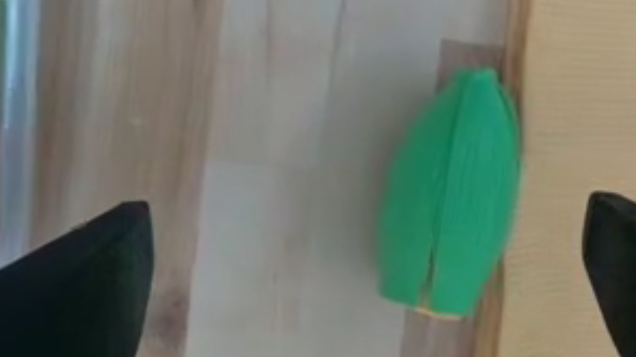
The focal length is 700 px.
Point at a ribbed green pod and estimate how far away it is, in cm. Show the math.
Location: (455, 167)
Endpoints: (430, 311), (472, 71)
Span in pixels = sqrt((472 - 430)**2 + (311 - 71)**2) = 244 px
True span ~ 8.7 cm
Depth = focal length * true span / span in pixels = 700 * 8.7 / 244 = 25.0 cm
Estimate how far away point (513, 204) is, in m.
0.250
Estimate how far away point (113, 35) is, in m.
0.247
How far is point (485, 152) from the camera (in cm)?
24.2
